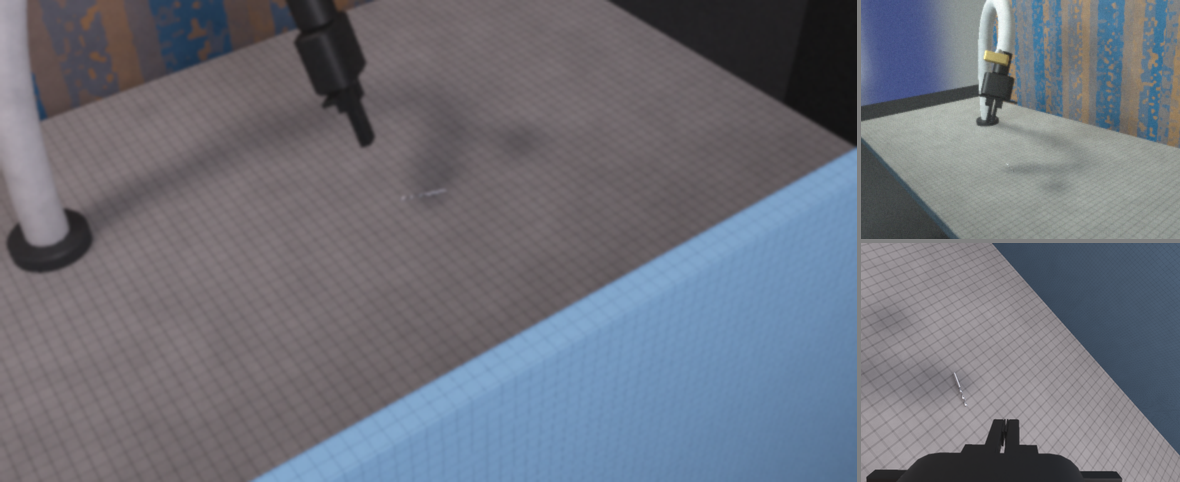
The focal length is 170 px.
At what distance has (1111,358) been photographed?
0.658 metres

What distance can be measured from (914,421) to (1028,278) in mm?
691

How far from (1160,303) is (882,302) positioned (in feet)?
2.005

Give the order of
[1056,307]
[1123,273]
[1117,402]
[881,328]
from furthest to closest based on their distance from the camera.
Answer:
1. [1056,307]
2. [1123,273]
3. [1117,402]
4. [881,328]

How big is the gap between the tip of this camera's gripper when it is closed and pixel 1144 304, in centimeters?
52.1

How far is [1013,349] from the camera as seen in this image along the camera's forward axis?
0.299 metres

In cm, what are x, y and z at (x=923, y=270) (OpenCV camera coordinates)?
(-17.3, -16.4, 29.5)

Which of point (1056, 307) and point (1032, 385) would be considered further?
point (1056, 307)

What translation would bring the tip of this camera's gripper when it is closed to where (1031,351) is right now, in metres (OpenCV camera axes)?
(0.033, -0.078, 0.155)

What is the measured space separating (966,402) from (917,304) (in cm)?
18.2

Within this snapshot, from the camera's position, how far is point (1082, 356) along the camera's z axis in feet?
1.102

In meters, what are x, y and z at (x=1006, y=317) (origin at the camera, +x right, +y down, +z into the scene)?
(-0.026, -0.085, 0.314)

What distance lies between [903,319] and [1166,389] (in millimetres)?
772

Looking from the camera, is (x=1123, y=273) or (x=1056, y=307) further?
(x=1056, y=307)

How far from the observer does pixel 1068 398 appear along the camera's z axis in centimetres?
30.2

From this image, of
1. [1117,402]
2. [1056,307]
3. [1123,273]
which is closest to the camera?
[1117,402]

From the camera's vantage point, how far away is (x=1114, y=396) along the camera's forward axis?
0.330 metres

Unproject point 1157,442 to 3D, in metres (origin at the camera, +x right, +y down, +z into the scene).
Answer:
(0.269, 0.158, 0.326)

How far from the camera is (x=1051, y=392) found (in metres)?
0.296

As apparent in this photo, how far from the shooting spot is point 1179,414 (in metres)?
0.591

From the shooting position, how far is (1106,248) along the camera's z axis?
446mm

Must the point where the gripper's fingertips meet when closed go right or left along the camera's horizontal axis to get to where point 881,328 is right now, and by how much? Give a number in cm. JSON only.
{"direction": "left", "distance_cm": 19.8}

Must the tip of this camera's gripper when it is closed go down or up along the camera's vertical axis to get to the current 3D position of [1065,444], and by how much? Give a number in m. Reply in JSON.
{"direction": "down", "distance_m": 0.080}

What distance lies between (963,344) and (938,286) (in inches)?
4.67

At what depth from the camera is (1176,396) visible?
0.557 metres

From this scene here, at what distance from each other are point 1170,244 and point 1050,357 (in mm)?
363
